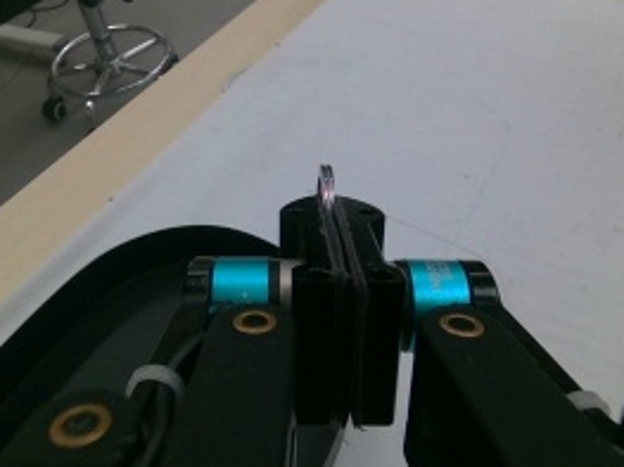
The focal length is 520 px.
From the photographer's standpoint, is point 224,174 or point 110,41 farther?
point 110,41

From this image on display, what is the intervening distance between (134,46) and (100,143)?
117.7 cm

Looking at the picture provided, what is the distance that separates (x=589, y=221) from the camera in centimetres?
31.0

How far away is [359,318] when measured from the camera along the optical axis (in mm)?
84

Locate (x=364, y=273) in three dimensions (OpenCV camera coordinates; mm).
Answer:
(8, 7, 85)

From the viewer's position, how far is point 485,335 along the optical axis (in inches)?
2.80

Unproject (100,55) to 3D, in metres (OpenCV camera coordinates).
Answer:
(-0.554, -0.467, 1.298)

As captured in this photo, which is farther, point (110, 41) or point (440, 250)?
point (110, 41)

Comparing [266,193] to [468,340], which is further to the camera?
[266,193]

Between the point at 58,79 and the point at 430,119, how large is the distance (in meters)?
1.28

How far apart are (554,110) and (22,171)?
1.28 metres

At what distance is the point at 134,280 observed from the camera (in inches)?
11.14

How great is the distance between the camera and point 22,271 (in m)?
0.31

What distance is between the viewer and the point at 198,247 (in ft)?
0.93

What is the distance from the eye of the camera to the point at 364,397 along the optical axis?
0.09 m

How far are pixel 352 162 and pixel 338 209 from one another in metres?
0.23

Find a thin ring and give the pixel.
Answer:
(326, 186)

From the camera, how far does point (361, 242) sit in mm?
95
